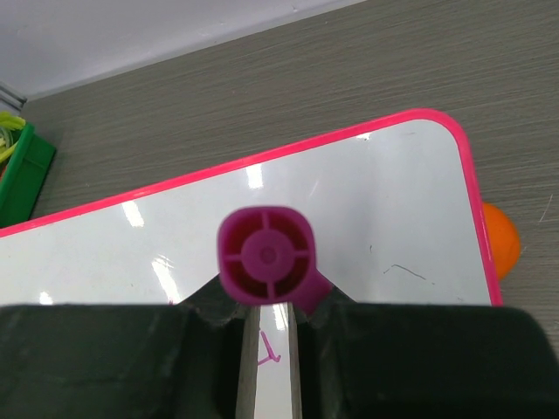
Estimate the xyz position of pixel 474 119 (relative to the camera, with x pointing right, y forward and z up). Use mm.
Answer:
(195, 341, 90)

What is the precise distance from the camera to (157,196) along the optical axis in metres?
0.21

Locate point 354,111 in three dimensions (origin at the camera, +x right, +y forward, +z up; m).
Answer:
(0.086, 0.398, 0.114)

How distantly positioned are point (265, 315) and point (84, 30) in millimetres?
613

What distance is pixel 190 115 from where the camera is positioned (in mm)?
501

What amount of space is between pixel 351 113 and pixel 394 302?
0.26 metres

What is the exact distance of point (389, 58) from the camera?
40.8 cm

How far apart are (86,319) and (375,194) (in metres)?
0.17

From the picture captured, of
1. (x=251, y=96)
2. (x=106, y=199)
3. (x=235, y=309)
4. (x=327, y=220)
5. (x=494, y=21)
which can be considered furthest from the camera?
(x=251, y=96)

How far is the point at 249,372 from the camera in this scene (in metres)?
0.08

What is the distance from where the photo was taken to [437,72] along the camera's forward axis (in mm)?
376

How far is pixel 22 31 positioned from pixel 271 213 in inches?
29.67

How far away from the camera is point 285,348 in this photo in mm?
211

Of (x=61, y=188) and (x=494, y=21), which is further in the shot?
(x=61, y=188)

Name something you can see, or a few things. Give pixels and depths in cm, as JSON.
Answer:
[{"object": "orange ball", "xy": [505, 237], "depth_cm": 24.9}, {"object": "board", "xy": [393, 201], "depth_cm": 18.9}, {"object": "magenta marker", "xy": [266, 253], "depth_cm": 6.4}]

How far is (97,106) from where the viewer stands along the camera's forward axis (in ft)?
1.98

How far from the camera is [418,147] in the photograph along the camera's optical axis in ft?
0.60

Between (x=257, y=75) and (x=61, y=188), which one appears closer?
(x=257, y=75)
